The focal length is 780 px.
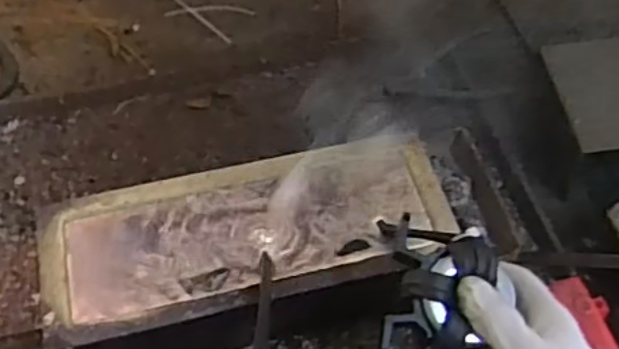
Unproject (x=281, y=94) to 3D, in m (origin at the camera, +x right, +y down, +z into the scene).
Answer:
(-0.031, -0.090, 0.873)

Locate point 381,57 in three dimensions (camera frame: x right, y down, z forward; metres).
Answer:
(0.084, -0.136, 0.902)

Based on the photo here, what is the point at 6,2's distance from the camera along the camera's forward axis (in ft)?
3.283

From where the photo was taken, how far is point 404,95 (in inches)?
34.16

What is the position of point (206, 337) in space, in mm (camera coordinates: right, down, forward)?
(-90, 141, 676)

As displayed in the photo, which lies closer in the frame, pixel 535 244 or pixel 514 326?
pixel 514 326

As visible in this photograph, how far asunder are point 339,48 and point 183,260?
1.283ft

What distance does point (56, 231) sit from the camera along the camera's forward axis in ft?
2.180

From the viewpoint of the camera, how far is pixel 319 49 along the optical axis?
0.932 meters

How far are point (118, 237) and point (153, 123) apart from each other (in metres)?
0.216

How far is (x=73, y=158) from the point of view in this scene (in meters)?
0.826

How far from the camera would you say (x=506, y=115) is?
843 millimetres

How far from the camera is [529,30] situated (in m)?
0.989

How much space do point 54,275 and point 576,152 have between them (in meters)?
0.499

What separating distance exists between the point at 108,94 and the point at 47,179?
0.121 meters

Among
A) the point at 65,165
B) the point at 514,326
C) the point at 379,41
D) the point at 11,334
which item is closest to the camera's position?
the point at 514,326

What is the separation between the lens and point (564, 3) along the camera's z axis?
1018 mm

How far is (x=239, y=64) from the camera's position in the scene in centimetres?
91.7

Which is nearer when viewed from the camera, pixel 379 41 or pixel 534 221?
pixel 534 221

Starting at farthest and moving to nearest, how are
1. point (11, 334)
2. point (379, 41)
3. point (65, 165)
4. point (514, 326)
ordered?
point (379, 41), point (65, 165), point (11, 334), point (514, 326)

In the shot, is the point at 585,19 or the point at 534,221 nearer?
the point at 534,221

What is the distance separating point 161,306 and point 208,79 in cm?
35.5

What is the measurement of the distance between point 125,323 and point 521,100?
489 mm
